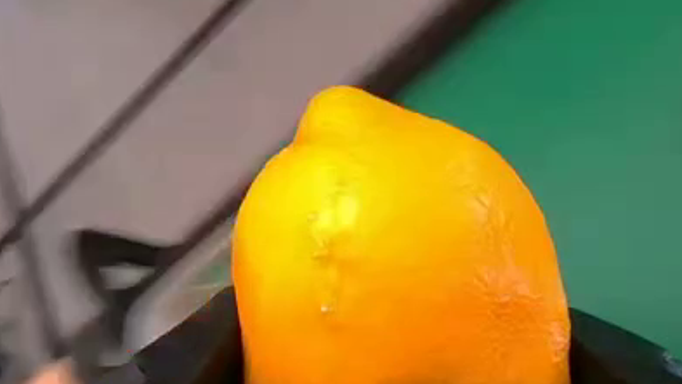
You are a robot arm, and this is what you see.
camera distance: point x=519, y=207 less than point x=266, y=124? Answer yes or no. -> yes
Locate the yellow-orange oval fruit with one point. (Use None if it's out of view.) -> x=400, y=337
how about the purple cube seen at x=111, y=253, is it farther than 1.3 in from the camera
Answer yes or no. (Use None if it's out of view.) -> None
